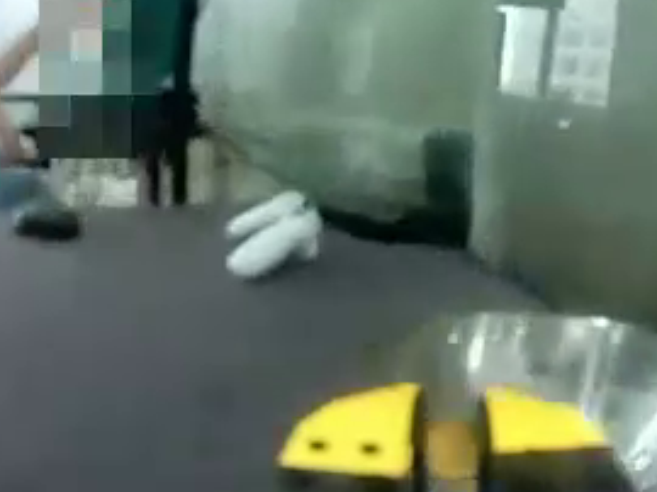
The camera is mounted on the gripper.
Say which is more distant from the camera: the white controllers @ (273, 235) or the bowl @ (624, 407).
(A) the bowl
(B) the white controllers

B

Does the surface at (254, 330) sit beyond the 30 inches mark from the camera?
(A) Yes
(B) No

B

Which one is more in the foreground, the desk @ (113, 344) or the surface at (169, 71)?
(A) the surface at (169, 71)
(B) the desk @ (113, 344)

B

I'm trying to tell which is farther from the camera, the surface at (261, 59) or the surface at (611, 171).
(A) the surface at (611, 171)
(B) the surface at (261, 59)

B

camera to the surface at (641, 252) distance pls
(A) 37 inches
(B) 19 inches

B

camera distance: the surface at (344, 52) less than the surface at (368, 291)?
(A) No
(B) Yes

A

